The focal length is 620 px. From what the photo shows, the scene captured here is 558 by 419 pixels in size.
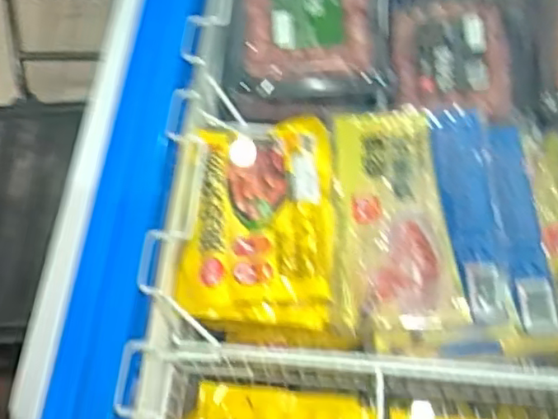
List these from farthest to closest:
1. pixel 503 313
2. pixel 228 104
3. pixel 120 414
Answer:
1. pixel 228 104
2. pixel 503 313
3. pixel 120 414

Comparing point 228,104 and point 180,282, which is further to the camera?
point 228,104

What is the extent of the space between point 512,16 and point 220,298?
61.3 centimetres

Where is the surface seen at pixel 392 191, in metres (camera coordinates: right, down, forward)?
(0.130, -0.020, 0.703)

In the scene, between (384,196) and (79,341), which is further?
(384,196)

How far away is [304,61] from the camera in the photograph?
752 millimetres

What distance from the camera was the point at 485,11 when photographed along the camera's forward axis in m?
0.873

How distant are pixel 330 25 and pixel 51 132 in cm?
39.1

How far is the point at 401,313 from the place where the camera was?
0.628 m

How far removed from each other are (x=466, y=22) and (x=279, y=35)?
0.855 feet

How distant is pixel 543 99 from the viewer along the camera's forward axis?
731 millimetres

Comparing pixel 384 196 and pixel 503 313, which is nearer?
pixel 503 313

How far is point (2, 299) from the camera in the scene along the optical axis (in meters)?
0.740

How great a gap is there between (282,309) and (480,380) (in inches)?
8.56

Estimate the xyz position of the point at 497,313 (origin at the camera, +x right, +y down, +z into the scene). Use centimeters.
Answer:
(21.9, 10.4, 61.8)

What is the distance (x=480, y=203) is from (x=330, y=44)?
0.273 meters

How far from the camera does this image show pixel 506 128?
74.0 cm

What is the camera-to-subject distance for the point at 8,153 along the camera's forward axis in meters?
0.826

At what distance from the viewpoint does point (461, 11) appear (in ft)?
2.843

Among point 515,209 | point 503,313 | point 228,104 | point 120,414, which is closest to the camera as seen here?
point 120,414

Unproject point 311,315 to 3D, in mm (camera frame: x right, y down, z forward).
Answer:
(34, 112, 650)

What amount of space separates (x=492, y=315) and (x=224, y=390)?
28.8 centimetres

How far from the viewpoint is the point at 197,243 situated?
66.0 centimetres
